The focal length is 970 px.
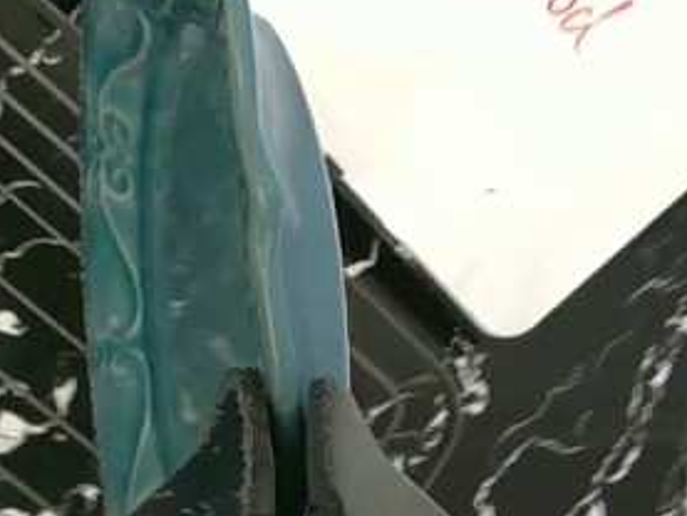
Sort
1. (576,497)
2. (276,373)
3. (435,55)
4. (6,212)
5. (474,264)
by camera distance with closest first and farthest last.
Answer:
(276,373), (6,212), (435,55), (474,264), (576,497)

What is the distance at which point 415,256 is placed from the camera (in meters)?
0.488

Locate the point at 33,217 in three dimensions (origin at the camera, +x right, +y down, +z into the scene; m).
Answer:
(-0.140, -0.019, 0.434)

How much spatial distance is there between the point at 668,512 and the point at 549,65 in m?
0.273

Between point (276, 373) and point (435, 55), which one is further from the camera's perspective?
point (435, 55)

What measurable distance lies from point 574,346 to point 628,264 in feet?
0.217

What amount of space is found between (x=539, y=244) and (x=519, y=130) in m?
0.060

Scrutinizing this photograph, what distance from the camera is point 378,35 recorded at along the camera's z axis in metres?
0.458

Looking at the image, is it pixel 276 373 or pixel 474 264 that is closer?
pixel 276 373

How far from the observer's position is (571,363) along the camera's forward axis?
0.554 metres

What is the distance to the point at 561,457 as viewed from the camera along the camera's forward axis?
21.33 inches

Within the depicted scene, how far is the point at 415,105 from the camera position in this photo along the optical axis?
0.470 metres

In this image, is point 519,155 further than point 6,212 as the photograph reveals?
Yes

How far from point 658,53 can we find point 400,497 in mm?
434

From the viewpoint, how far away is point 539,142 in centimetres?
48.4

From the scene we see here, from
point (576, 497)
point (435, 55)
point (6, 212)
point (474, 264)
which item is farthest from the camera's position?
point (576, 497)

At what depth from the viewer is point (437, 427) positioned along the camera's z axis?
0.510m

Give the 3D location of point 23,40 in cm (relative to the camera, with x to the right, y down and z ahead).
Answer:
(-14.8, -10.1, 44.4)

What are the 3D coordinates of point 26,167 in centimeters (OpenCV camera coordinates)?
(-14.4, -4.1, 43.5)

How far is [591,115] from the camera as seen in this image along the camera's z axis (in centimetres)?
48.4

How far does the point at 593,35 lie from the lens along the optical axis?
47.4cm

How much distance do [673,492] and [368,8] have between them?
333 mm

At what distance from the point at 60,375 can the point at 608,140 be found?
288 mm
